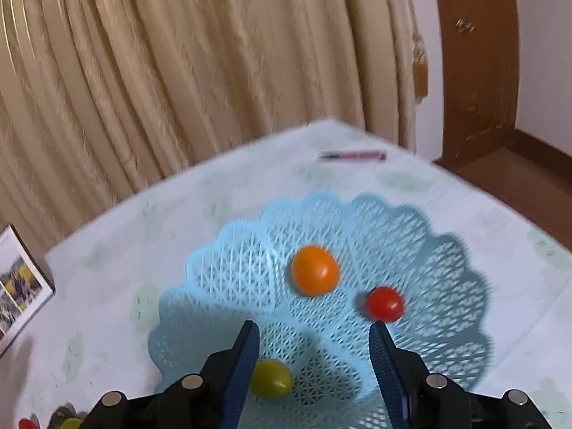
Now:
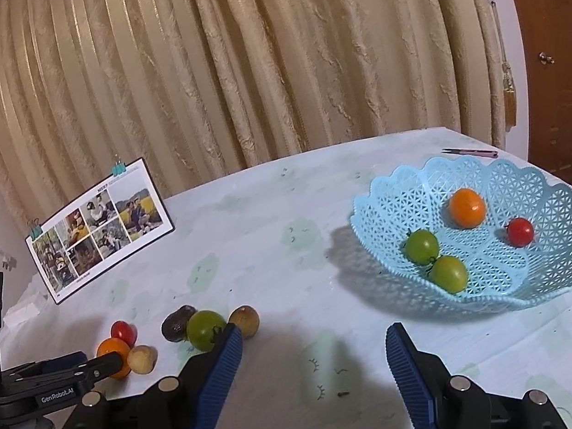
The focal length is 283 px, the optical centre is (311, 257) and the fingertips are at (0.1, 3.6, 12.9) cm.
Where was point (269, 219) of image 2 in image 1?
[123, 283]
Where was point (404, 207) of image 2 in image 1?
[236, 278]
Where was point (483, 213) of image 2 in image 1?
[336, 277]
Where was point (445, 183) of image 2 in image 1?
[291, 233]
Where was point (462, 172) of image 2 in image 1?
[315, 215]
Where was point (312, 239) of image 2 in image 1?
[154, 316]
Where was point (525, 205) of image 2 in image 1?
[398, 258]
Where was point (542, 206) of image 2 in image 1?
[422, 263]
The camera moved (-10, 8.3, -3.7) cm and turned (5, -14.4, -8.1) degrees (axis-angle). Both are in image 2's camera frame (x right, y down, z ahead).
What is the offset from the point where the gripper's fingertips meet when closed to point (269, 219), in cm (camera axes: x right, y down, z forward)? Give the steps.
Same point in image 1: (123, 283)
Lens distortion: large, but it mostly cancels out here
Corrected for the turn = (123, 283) rotated by (-5, 14.4, 8.1) degrees = (208, 284)
Parallax in y = 284 - 219 = 65 px
Pixels from centre = 284 - 257 = 27 px
Depth = (focal length × move down - pixels from centre × move ahead) / parallax = (283 × 8.3 - 27 × (-3.7)) / 65 = (2348.9 - (-99.9)) / 65 = 2448.8 / 65 = 37.7 cm
Right of the camera = (x - centre x) × depth / focal length = (269 - 311) × 37.7 / 283 = -5.6 cm
Down from the camera = (y - centre y) × depth / focal length = (219 - 257) × 37.7 / 283 = -5.1 cm
Offset = (right, down, depth) - fingertips = (-5.6, -5.1, 37.7) - (0.1, 3.6, 12.9) = (-5.7, -8.7, 24.8) cm
Is that point where the fingertips would close? no
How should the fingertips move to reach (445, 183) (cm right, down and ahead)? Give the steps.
Same point in image 1: (291, 233)
Lens distortion: too large to triangulate
Depth ≈ 27.3 cm
Right of the camera ≈ 14.4 cm
Down from the camera ≈ -8.0 cm
Offset = (right, down, depth) - fingertips = (14.4, -8.0, 27.3) - (0.1, 3.6, 12.9) = (14.3, -11.6, 14.4) cm
Is that point where the fingertips would close? no
